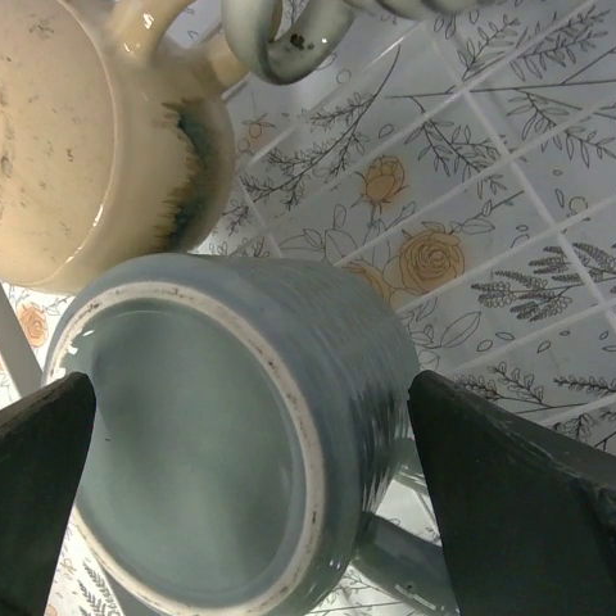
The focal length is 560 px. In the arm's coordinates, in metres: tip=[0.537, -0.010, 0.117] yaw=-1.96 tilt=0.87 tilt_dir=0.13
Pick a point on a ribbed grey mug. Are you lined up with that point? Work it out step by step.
Ribbed grey mug: pixel (247, 359)
Where the gripper would land if lowered straight down: (251, 382)
Offset right in the picture ≈ 0.011 m
Offset up in the picture ≈ 0.012 m
Picture right, in the arm's axes = (cos(yaw), sin(yaw)) = (cos(-1.96), sin(-1.96)) = (-0.379, -0.925)
Picture up, in the arm's axes = (-sin(yaw), cos(yaw)) = (0.925, -0.379)
Move = offset right * picture right + offset up * picture up = 0.011 * (-0.379, -0.925) + 0.012 * (0.925, -0.379) = (0.007, -0.015) m
Goal = tip + move = (0.537, -0.010) + (0.007, -0.015) = (0.544, -0.025) m
Distance to move = sqrt(0.007^2 + (-0.015)^2) = 0.017 m
Lined up (within 0.02 m)? 0.017 < 0.02, so yes
